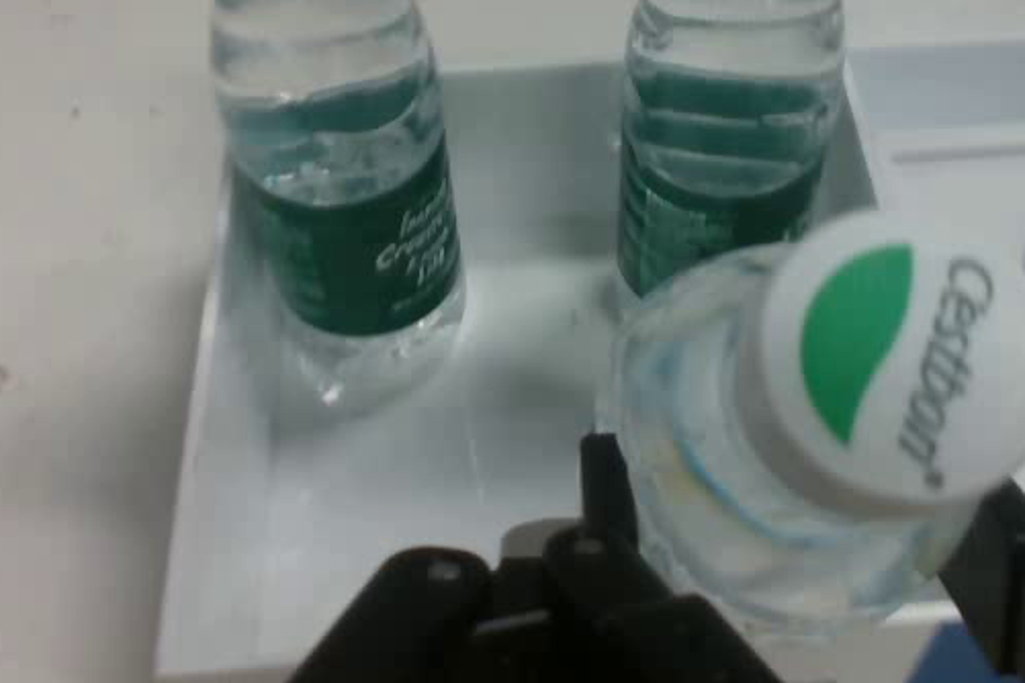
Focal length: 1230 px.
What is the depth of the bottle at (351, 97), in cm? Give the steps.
Actual size ≈ 5.7 cm
Edges: (225, 127), (436, 78)
Size in the image = sqrt((436 - 225)^2 + (127 - 78)^2) = 217 px
Depth = focal length * actual size / size in the image = 1230 * 5.7 / 217 = 32.3 cm
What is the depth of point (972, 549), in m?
0.161
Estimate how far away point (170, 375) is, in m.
0.421
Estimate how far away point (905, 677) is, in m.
0.314
